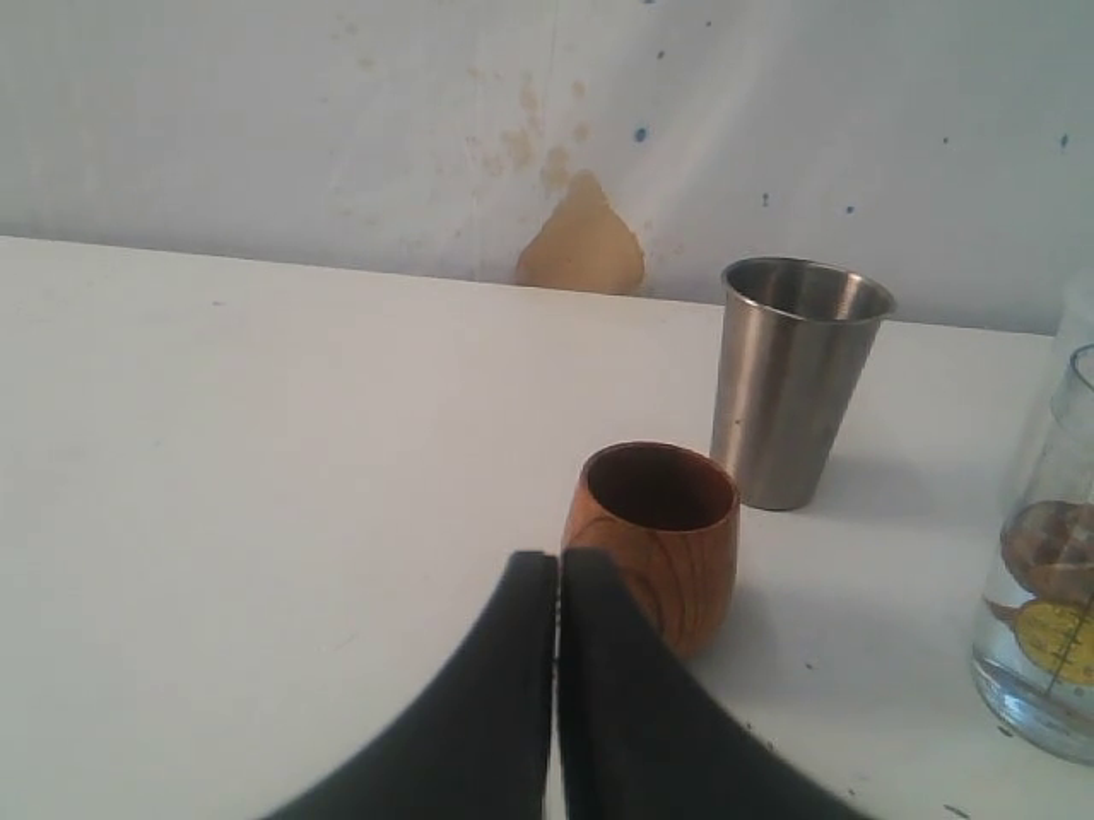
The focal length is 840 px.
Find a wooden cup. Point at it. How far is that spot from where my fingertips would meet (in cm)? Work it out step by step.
Where the fingertips would meet: at (556, 596), depth ~ 12.0 cm
Wooden cup: at (657, 540), depth ~ 31.8 cm
Forward = object depth - fingertip depth = 31.8 - 12.0 = 19.8 cm
Right of the fingertips ~ 4.1 cm
Down from the fingertips ~ 3.2 cm
Total distance = sqrt(forward**2 + right**2 + down**2) = sqrt(19.8**2 + 4.1**2 + 3.2**2) = 20.5 cm
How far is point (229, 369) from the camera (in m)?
0.565
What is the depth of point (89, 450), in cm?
47.0
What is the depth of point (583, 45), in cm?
66.6
